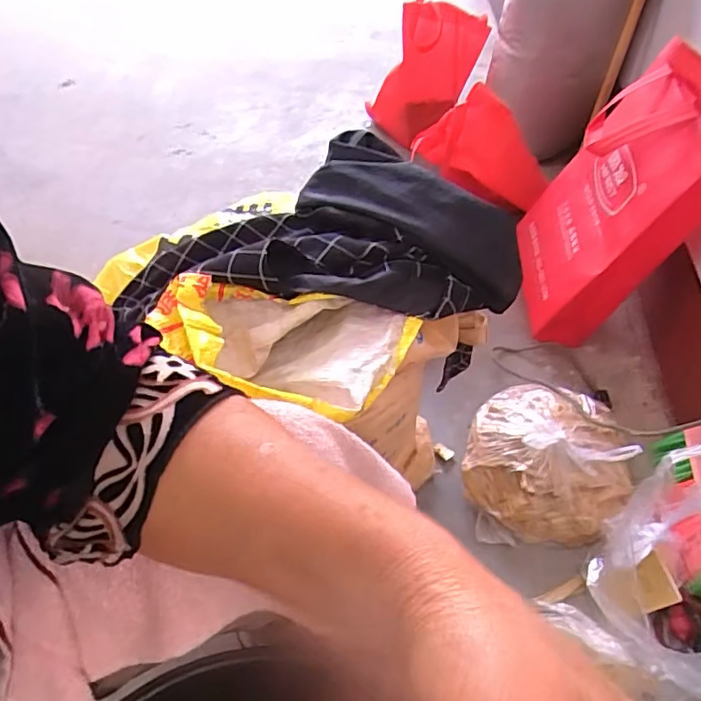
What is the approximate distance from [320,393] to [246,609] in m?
0.20

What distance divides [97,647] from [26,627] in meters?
0.04

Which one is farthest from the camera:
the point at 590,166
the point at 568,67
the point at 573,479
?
the point at 568,67

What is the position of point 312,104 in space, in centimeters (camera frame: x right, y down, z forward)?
(-10.6, -69.2, 162.1)

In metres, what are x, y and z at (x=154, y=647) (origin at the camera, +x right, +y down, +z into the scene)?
(-0.106, 0.160, 0.311)

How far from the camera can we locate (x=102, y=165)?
1411mm

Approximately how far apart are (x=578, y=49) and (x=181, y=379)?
139.0cm

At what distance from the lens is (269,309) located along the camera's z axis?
547 millimetres

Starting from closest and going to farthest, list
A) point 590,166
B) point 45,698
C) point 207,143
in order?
point 45,698 → point 590,166 → point 207,143

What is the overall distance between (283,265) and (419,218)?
15.4 cm

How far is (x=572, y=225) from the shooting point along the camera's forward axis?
3.235 ft

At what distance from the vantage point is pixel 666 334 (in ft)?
3.31

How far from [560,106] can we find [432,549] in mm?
1475

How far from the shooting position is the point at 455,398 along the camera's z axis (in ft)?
3.07

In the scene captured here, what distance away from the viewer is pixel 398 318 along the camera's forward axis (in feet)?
1.82

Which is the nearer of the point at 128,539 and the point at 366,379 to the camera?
the point at 128,539

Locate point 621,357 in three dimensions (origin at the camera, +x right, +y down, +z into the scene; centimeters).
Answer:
(47.7, 1.2, 101.4)

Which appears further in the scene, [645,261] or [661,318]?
[661,318]

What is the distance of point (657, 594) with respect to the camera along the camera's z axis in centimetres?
70.9

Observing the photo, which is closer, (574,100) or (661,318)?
(661,318)

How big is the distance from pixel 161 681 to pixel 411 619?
251 millimetres

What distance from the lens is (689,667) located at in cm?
55.0

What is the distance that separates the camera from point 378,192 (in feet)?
1.99
